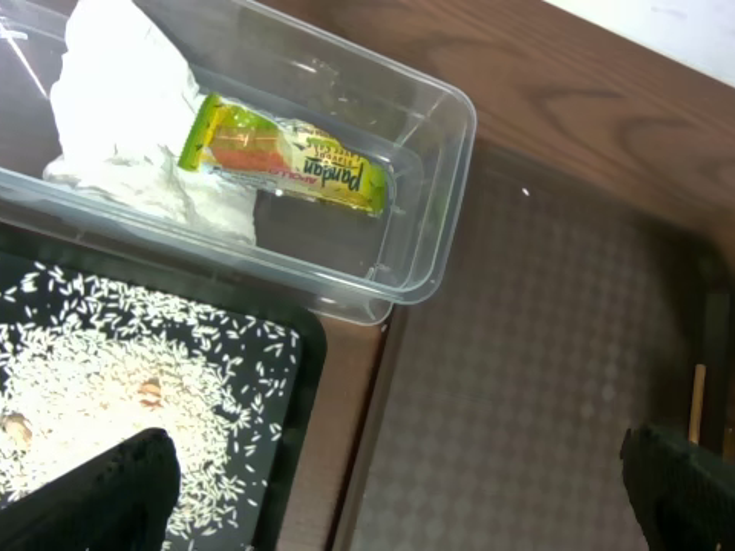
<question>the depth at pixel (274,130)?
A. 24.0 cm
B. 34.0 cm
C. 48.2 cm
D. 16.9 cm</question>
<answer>B. 34.0 cm</answer>
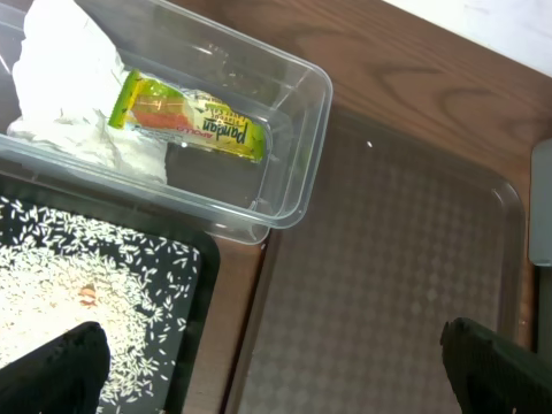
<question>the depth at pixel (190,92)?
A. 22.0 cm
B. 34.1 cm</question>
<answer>B. 34.1 cm</answer>
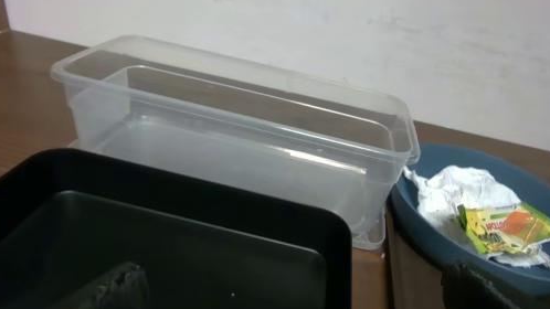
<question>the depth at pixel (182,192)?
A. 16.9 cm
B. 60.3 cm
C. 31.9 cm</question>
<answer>C. 31.9 cm</answer>
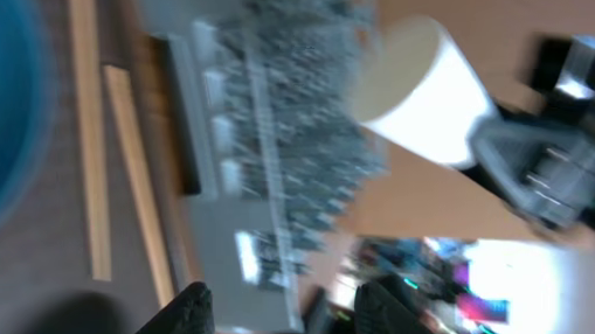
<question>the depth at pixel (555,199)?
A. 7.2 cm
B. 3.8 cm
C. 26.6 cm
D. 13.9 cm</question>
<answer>C. 26.6 cm</answer>
